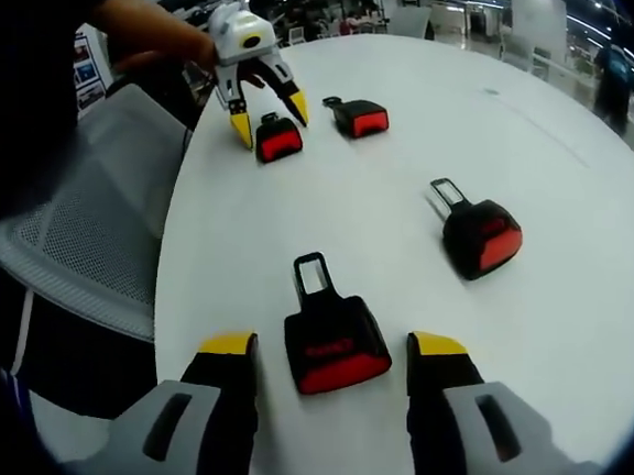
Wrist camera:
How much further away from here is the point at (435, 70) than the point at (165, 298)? 10.0 inches
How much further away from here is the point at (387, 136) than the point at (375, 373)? 6.1 inches
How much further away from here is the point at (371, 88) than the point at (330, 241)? 7.6 inches
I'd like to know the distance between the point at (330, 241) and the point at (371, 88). 14.0 inches
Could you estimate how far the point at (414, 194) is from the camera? 7.4 inches
